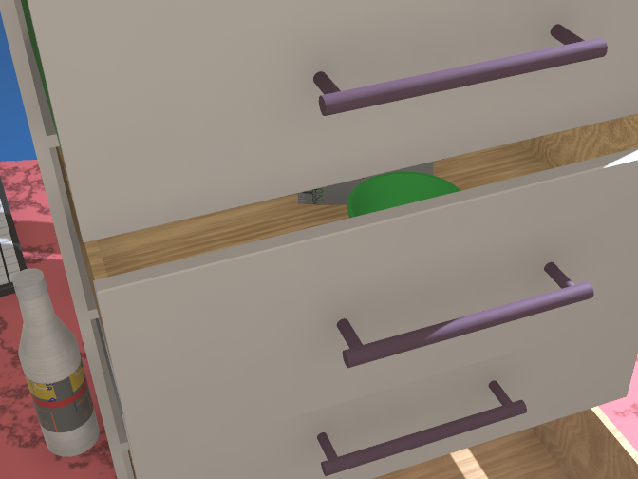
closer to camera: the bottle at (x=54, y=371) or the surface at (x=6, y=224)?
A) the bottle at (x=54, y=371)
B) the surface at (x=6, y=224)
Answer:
A
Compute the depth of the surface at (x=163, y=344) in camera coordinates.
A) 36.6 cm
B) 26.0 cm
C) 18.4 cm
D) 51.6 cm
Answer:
D
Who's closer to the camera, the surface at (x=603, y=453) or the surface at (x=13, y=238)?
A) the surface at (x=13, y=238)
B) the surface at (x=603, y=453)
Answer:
B
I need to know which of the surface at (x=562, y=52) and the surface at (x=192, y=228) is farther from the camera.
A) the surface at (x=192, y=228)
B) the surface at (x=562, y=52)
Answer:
A
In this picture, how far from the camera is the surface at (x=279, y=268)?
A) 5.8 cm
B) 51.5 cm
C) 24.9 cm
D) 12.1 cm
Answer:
B
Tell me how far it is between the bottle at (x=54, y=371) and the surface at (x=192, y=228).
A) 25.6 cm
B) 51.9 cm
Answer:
A
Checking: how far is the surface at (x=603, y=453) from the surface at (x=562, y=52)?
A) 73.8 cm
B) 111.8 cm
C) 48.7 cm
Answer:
C
